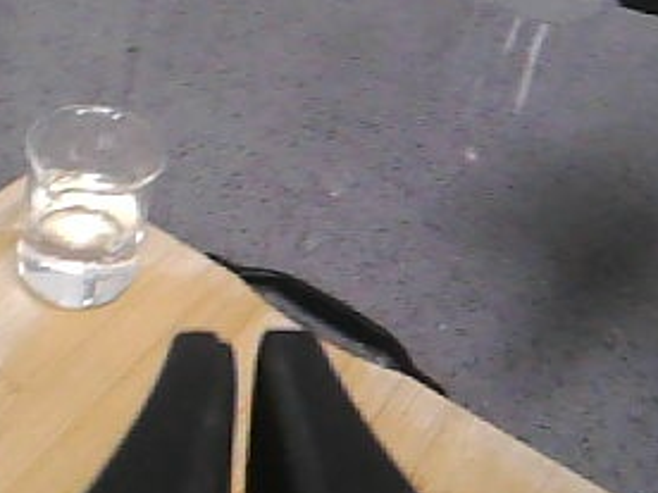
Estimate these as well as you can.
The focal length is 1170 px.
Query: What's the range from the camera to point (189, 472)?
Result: 8.7 cm.
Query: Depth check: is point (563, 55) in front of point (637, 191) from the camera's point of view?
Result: No.
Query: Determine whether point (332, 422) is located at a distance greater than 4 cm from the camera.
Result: Yes.
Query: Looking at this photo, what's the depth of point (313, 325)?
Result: 48.5 cm.
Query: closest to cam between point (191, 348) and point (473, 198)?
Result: Point (191, 348).
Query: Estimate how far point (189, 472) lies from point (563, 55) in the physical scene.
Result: 65.9 cm.
